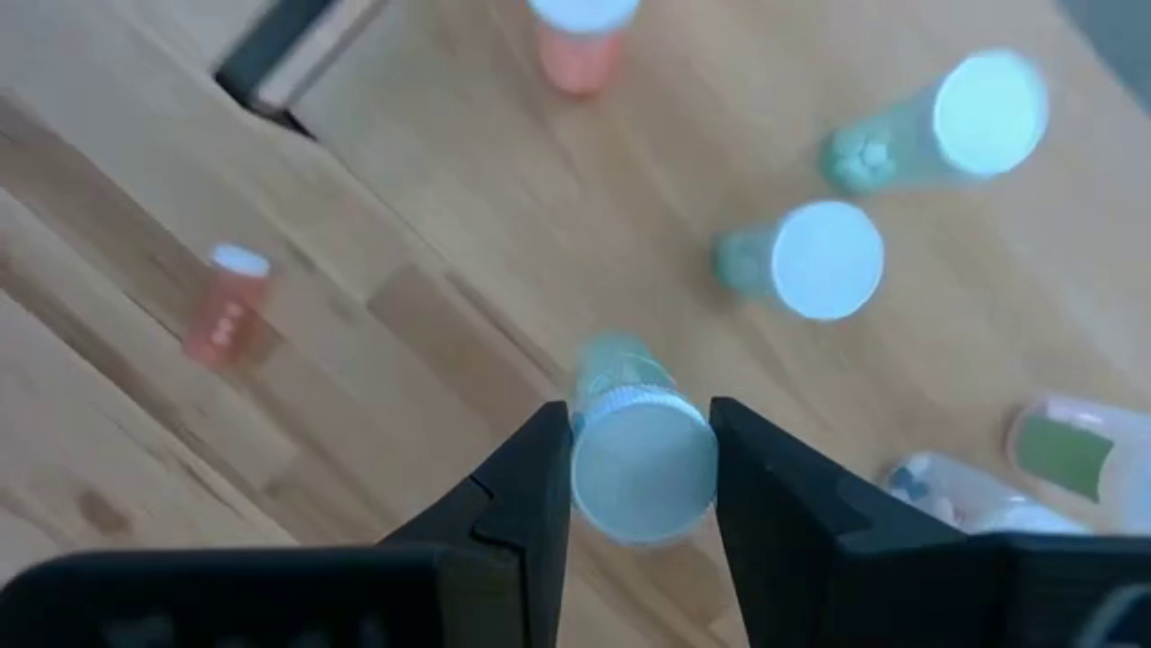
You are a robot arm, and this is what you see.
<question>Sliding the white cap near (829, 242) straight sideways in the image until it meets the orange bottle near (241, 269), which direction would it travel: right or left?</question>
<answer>left</answer>
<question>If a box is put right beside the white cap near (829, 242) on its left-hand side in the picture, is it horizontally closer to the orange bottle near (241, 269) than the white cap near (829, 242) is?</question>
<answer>yes</answer>
